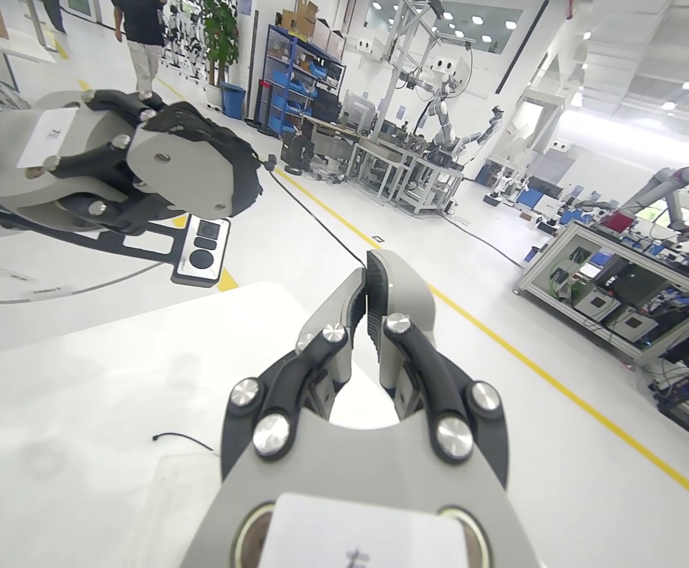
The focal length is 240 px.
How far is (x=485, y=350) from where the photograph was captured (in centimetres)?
179.7

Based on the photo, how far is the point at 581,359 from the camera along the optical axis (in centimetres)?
214.2

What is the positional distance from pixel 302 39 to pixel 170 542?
547.9 centimetres

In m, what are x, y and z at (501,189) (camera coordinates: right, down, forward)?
(3.559, -1.987, 6.241)

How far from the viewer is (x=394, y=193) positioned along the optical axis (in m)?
4.21

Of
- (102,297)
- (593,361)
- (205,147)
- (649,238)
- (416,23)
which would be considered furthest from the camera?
(416,23)

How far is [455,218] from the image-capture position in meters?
4.67

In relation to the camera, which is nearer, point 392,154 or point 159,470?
point 159,470

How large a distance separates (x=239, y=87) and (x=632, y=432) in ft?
21.86

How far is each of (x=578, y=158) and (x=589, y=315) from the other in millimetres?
4551

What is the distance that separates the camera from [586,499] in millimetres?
1153

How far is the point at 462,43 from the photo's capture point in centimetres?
401.3

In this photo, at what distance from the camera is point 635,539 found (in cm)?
106.7

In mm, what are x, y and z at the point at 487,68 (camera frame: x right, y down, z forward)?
(2605, -4199, 5093)

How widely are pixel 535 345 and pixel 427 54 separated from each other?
447.1 centimetres

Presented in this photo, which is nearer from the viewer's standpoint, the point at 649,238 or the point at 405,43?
the point at 649,238

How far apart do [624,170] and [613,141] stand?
0.77 metres

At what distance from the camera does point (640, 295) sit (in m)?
2.37

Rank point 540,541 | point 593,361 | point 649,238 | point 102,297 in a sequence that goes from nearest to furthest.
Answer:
point 540,541 → point 102,297 → point 593,361 → point 649,238

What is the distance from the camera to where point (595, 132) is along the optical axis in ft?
16.63

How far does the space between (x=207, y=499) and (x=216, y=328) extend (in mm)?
243

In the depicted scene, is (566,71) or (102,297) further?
(566,71)

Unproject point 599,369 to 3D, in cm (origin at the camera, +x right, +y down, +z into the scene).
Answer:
(207.1, 91.6, 211.7)
